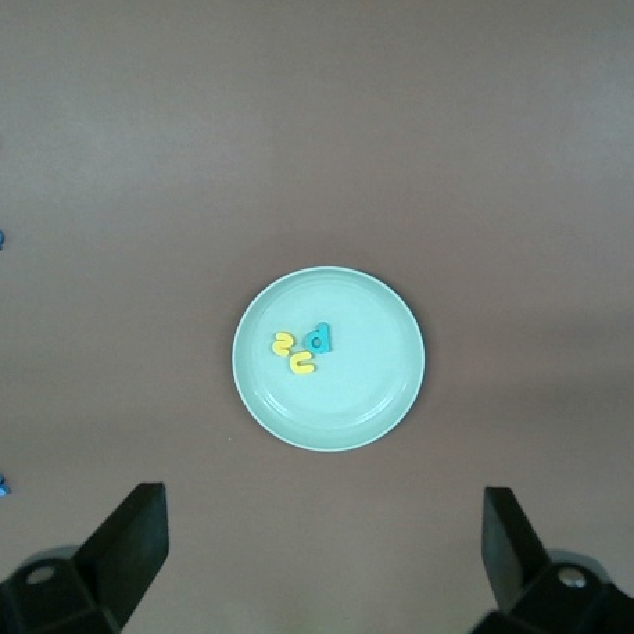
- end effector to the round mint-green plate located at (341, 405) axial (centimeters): 41
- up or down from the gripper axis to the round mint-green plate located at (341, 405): down
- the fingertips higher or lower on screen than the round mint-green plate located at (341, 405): lower
